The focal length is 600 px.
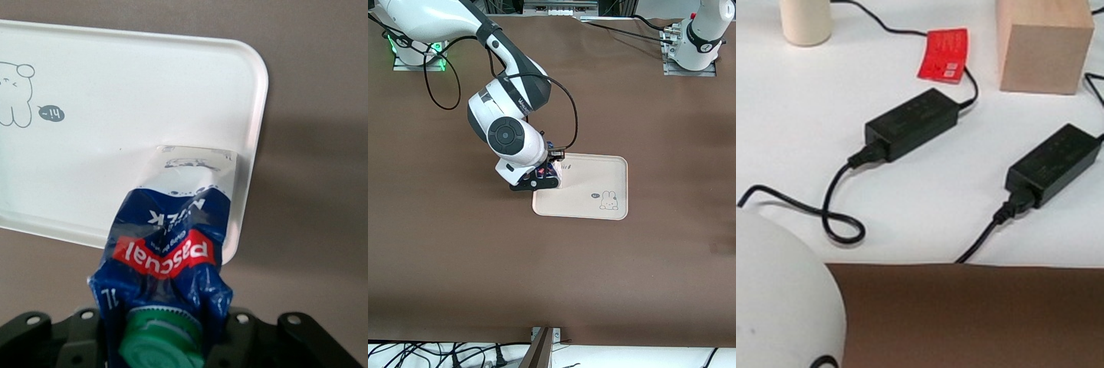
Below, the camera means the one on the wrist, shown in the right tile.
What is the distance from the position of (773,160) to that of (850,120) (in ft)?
0.361

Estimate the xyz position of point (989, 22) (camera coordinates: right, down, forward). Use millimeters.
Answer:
(96, -229, 897)

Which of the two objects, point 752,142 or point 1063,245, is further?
point 752,142

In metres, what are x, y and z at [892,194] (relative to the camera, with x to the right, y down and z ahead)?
(-0.030, 0.012, 0.632)

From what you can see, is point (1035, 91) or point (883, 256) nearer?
point (883, 256)

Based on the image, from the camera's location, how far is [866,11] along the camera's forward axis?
2.969 feet

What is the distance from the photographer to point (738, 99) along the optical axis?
73.5 centimetres

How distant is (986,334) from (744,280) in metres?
0.387

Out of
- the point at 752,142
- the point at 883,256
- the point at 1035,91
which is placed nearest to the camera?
the point at 883,256

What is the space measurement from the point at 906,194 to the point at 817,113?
0.172 m

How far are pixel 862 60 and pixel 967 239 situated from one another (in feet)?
1.085

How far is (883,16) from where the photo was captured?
2.940ft

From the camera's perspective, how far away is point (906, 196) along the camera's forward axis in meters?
0.631

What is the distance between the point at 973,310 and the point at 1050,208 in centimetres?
16.3

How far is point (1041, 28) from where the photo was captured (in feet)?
2.372

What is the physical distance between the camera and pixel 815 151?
0.673 m

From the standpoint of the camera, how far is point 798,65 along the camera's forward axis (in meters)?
0.795

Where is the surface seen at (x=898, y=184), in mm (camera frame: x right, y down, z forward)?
(-24, 1, 644)

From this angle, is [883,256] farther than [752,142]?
No

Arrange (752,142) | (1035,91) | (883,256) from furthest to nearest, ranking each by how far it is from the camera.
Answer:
1. (1035,91)
2. (752,142)
3. (883,256)

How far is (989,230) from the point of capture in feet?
1.954

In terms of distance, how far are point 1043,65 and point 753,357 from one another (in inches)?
26.53

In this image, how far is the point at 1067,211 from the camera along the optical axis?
63.1 cm
